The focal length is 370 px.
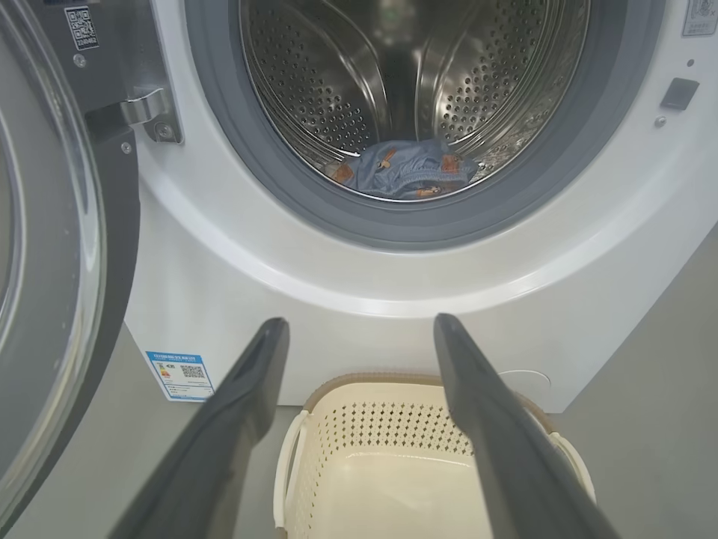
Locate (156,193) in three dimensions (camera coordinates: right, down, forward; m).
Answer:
(-0.166, -0.062, 0.302)

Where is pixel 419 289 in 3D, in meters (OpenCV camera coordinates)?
(0.065, 0.021, 0.390)

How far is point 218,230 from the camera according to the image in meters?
0.339

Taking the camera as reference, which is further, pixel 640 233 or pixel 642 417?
pixel 642 417

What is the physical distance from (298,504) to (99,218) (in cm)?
33.6

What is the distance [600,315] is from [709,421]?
0.357 meters

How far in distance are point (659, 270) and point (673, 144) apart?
0.132 m

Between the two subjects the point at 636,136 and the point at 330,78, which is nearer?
the point at 636,136

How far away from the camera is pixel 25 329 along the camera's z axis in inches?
7.09

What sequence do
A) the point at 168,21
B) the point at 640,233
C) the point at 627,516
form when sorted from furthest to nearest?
the point at 627,516 > the point at 640,233 > the point at 168,21

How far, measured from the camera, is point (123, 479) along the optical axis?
457 mm

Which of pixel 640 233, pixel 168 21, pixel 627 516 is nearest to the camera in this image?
pixel 168 21

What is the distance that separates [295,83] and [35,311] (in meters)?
0.421

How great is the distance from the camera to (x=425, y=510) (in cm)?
46.0

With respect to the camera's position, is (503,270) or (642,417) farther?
(642,417)

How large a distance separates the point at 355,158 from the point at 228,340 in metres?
0.284

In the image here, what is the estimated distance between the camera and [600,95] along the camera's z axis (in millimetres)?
264

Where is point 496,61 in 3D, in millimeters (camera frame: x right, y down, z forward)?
(203, -310, 526)

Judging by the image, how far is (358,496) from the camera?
46.9cm

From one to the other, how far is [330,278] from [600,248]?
0.262m

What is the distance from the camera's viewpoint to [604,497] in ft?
1.480

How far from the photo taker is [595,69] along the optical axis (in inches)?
10.46

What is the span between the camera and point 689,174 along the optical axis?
28.4 cm
